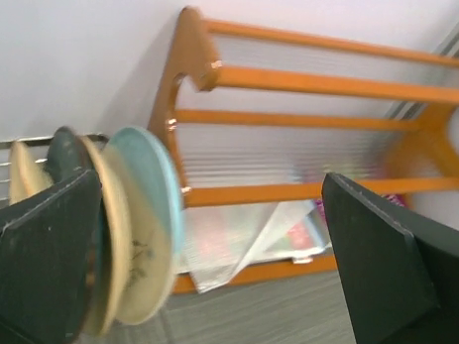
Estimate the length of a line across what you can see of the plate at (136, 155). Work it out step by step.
Physical span ≈ 18.1 cm
Edge pixels: (138, 128), (154, 315)
Span in pixels = √((154 − 138)² + (315 − 128)²) = 188 px
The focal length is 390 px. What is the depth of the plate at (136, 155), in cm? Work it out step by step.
Distance from the camera = focal length × physical span / span in pixels = 390 × 18.1 / 188 = 37.5 cm
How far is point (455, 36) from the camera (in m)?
0.600
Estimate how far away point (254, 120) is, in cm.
54.3
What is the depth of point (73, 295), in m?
0.125
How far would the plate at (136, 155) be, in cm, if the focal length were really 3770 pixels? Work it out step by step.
Distance from the camera = focal length × physical span / span in pixels = 3770 × 18.1 / 188 = 363.0 cm
